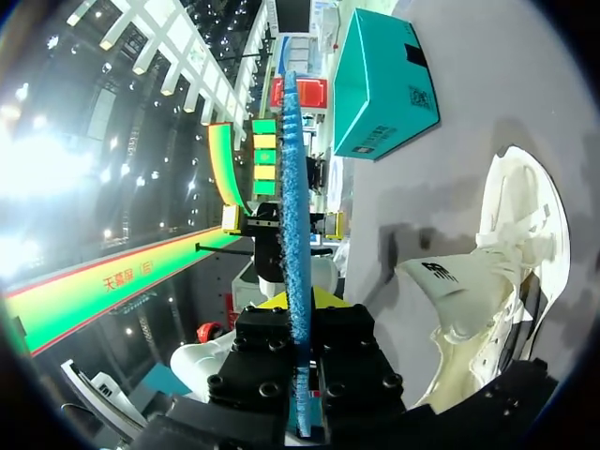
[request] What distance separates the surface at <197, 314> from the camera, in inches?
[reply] I'd estimate 254.0 in.
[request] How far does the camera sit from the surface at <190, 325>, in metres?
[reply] Roughly 5.958 m from the viewpoint.
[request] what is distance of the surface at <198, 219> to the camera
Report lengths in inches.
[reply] Approximately 271.4 in.
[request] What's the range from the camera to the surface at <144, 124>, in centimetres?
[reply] Close to 373.7 cm.
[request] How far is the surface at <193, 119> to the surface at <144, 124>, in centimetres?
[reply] approx 230.3 cm
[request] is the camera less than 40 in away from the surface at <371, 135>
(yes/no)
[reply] Yes.
